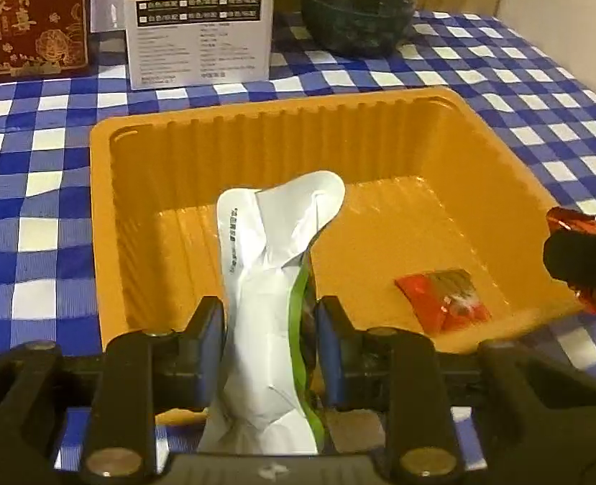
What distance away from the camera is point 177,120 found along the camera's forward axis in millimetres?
341

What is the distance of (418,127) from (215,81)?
0.672 feet

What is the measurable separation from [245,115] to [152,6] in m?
0.162

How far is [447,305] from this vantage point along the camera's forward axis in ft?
0.972

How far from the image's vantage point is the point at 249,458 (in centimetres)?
6.5

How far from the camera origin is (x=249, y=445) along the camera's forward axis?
12.4cm

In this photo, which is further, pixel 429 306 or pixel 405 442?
pixel 429 306

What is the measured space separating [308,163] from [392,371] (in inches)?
12.17

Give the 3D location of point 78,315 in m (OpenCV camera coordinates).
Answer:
(-0.130, 0.046, 0.298)

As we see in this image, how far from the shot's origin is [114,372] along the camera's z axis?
85 mm

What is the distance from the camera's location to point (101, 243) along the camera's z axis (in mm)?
261

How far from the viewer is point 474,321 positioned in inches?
11.24

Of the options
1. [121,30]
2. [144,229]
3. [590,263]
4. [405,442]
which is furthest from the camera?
[121,30]

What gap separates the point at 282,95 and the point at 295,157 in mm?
131

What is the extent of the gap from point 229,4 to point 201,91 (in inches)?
3.43

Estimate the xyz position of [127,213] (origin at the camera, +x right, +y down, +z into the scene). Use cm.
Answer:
(-10.6, -1.7, 32.4)

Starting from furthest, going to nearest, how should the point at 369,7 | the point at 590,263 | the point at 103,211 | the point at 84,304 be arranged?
the point at 369,7, the point at 84,304, the point at 103,211, the point at 590,263

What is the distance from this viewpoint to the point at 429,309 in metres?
0.304

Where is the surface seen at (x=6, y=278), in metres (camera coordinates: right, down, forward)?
(-0.184, 0.027, 0.305)

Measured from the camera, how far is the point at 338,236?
0.374 metres

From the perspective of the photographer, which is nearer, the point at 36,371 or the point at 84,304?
the point at 36,371

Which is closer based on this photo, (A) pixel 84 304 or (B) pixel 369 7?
(A) pixel 84 304

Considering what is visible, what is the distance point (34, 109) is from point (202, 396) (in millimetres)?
424
